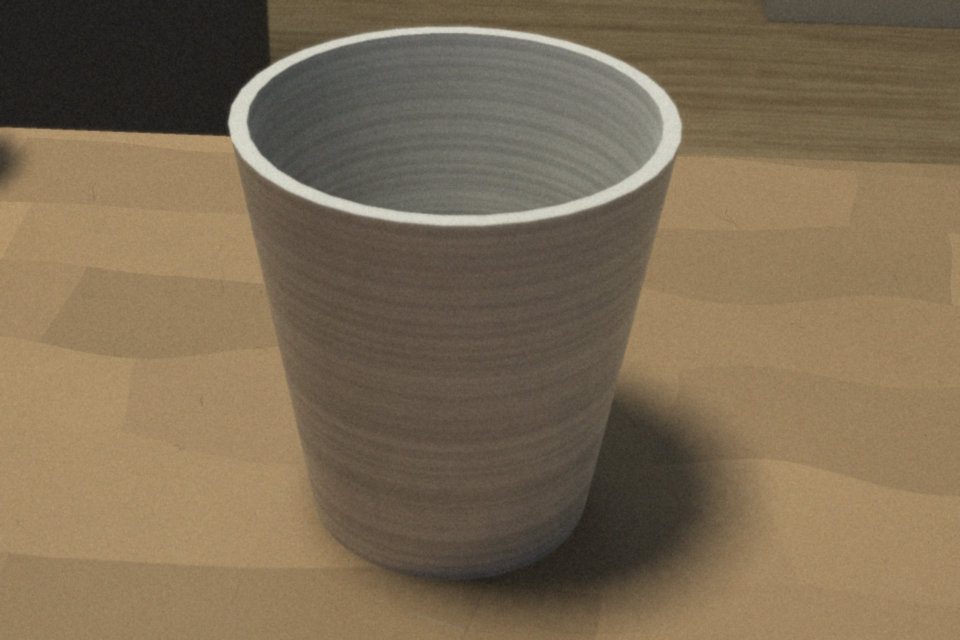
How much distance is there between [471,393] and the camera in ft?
0.87

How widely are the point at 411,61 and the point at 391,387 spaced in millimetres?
71

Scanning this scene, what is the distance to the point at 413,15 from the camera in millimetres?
2685

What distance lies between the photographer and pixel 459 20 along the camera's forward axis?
267.2 cm

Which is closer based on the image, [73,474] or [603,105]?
[603,105]

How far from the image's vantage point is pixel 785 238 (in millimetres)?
403

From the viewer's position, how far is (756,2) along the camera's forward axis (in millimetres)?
2769

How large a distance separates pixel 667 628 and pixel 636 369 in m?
0.08

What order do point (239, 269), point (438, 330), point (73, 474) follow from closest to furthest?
point (438, 330), point (73, 474), point (239, 269)

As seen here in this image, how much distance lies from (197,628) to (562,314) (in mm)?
87

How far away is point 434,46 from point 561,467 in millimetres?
83

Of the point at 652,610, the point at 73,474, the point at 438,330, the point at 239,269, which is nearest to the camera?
the point at 438,330

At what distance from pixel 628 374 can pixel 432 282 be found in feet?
0.37

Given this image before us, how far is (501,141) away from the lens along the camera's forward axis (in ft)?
1.02

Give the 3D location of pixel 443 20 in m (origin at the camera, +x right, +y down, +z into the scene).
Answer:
(-0.060, -0.495, 2.670)

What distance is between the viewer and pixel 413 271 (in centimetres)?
24.8

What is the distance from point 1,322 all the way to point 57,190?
6.2cm

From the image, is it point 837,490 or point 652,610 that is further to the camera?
point 837,490

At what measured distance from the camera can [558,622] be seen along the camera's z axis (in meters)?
0.29

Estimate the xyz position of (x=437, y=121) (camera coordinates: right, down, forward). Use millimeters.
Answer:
(-8, -38, 310)

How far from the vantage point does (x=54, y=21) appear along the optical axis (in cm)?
146.9

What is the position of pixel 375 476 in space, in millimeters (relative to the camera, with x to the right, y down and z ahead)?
(-18, 27, 281)

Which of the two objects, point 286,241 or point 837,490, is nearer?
point 286,241
